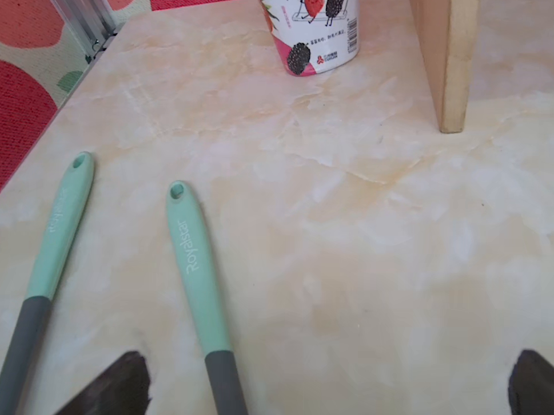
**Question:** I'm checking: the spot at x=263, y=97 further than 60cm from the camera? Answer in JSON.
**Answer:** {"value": false}

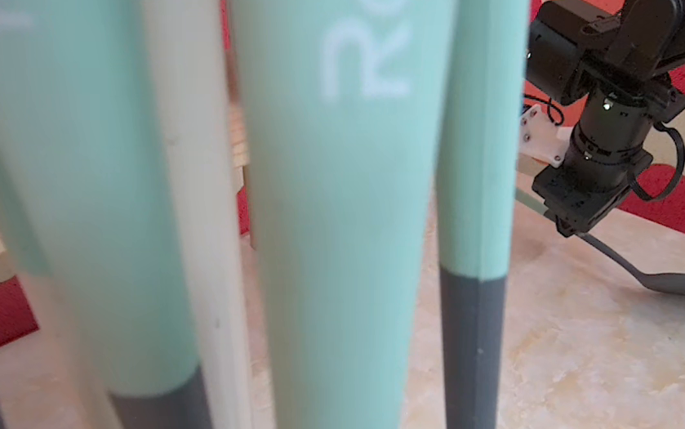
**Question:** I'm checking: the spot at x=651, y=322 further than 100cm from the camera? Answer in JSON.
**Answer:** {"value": false}

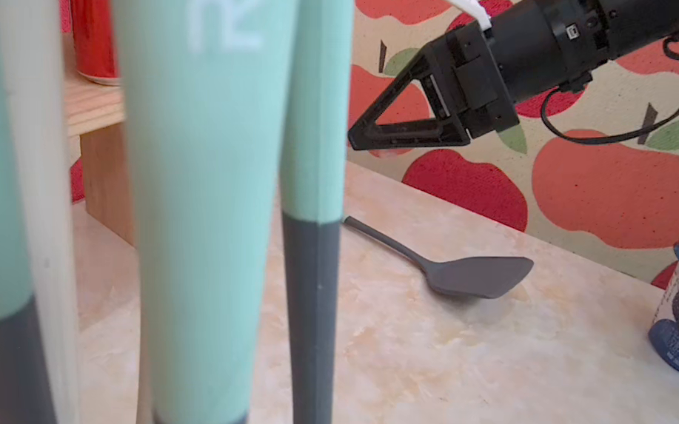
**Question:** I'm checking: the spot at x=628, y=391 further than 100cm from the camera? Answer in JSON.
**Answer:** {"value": false}

